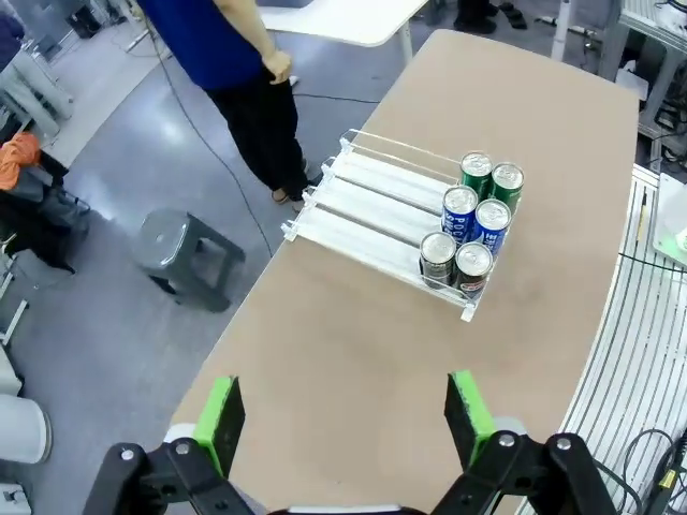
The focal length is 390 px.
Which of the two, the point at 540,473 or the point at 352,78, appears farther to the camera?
the point at 352,78

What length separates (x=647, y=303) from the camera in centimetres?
66.8

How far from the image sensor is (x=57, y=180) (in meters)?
1.808

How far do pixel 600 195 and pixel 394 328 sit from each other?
1.623 feet

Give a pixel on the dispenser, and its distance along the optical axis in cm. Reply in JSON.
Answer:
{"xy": [365, 209], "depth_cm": 73.2}

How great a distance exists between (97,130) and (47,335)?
1731 mm

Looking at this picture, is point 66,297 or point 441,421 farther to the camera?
point 66,297

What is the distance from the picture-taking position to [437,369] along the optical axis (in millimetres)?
595

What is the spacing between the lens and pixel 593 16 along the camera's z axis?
2.137 m

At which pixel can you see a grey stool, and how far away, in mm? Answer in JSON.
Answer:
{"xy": [184, 252], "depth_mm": 1422}

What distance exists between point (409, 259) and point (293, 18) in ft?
3.165

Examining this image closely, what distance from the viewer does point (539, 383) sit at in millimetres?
549

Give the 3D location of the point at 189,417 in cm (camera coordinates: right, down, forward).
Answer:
(-28.8, 29.1, 63.4)

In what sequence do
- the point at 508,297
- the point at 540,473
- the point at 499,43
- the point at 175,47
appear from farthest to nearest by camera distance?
the point at 175,47, the point at 499,43, the point at 508,297, the point at 540,473

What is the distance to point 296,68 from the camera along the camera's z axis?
230.9 cm

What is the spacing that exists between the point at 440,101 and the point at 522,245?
0.390 m

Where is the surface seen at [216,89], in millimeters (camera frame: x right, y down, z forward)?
(-411, -543, 1105)

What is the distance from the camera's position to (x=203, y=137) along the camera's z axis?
2225 mm

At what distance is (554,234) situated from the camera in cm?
64.4
